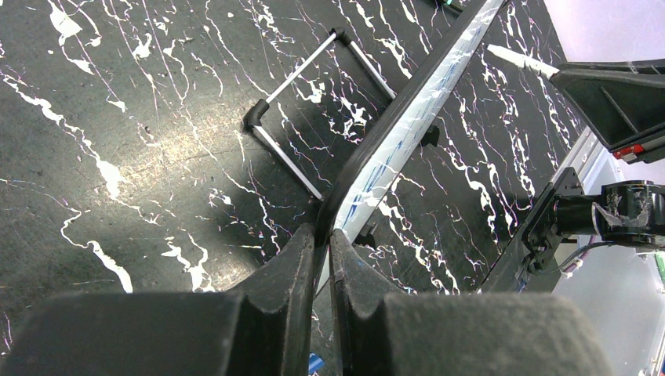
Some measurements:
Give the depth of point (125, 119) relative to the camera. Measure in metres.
0.247m

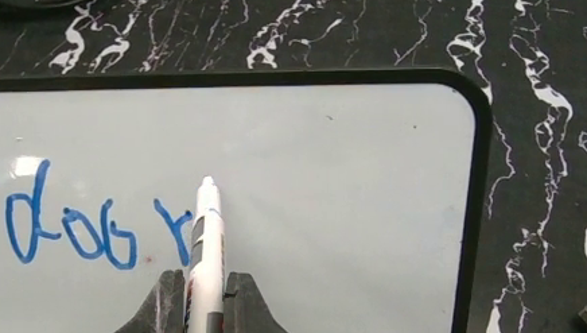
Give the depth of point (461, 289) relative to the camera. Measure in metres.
0.235m

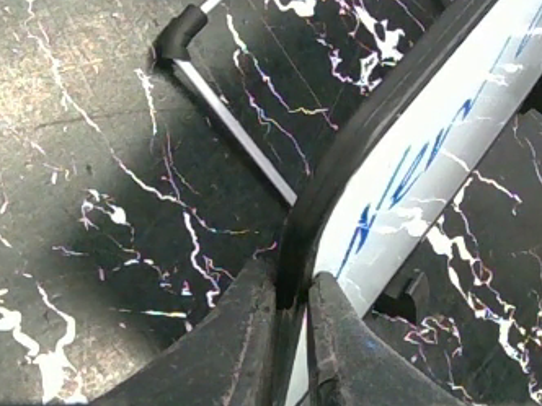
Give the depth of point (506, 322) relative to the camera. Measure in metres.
0.386m

